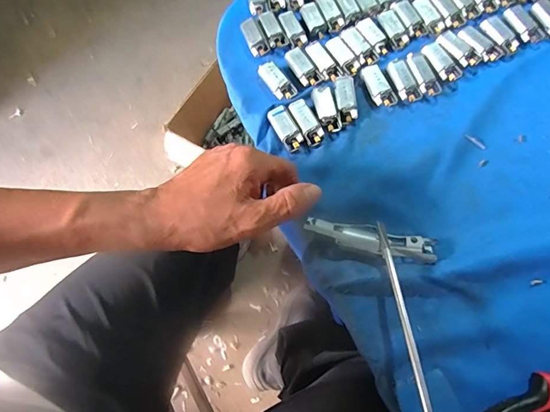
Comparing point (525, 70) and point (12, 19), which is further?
point (12, 19)

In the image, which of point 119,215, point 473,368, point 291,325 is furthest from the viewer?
point 291,325

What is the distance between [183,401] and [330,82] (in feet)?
2.55

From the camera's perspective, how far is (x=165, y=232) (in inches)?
10.38

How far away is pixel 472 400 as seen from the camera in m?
0.29

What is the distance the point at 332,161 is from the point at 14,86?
4.211 feet

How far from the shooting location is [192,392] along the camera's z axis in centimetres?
89.4

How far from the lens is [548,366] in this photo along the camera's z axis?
0.30 metres

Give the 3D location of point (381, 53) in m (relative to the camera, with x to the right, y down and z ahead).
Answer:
(0.109, -0.157, 0.401)

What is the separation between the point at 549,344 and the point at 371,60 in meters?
0.30

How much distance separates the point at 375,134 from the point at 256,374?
587 mm

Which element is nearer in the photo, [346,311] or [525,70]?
[346,311]

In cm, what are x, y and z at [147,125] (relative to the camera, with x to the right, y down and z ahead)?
(-37.2, -23.5, 115.7)

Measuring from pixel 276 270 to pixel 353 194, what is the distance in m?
0.68

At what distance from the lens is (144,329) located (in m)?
0.45

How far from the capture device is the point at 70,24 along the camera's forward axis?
133.1 cm

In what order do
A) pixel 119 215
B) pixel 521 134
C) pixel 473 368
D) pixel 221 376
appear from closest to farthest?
1. pixel 119 215
2. pixel 473 368
3. pixel 521 134
4. pixel 221 376

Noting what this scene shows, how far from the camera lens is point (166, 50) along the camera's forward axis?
1.26 metres

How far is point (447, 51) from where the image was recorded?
38.7cm

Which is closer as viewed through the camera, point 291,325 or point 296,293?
point 291,325

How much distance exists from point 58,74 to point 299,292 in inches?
40.79

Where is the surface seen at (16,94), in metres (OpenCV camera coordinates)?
(-0.801, -0.346, 1.236)

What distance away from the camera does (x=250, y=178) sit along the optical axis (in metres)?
0.28
